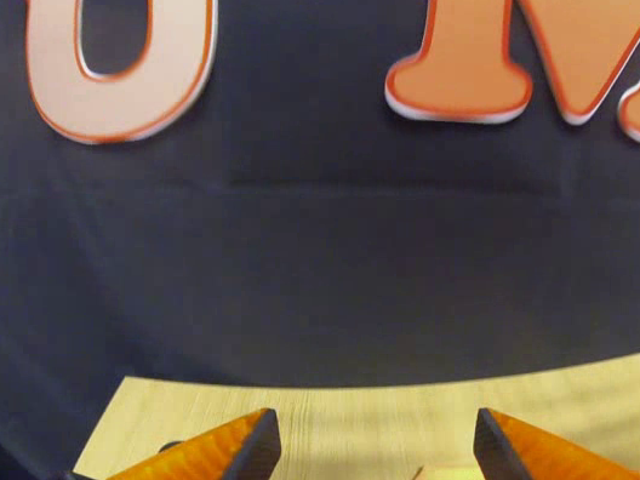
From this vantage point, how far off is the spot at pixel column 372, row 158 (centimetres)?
36.6

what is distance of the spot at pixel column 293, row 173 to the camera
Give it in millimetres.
386

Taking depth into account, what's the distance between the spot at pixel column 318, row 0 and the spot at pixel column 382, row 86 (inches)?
4.6

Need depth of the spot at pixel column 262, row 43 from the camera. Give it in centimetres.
32.5

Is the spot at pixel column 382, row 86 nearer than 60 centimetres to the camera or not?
Yep.

